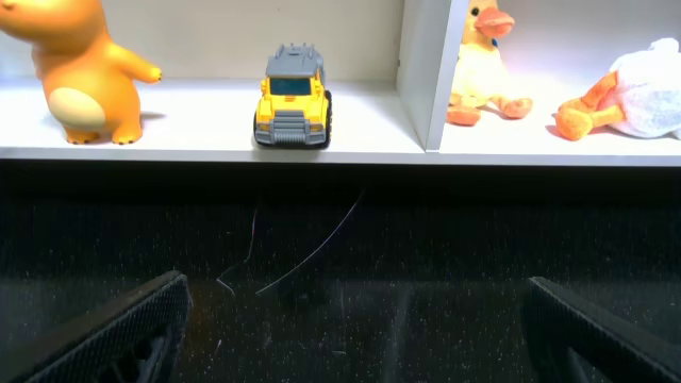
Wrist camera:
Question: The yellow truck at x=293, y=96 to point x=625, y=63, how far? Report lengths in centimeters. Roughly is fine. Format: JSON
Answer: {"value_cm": 30}

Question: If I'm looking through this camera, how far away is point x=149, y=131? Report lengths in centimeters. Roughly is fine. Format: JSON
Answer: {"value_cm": 32}

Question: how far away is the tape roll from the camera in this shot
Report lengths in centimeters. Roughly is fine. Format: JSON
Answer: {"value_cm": null}

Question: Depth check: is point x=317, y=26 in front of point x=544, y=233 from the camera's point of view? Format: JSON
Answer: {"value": false}

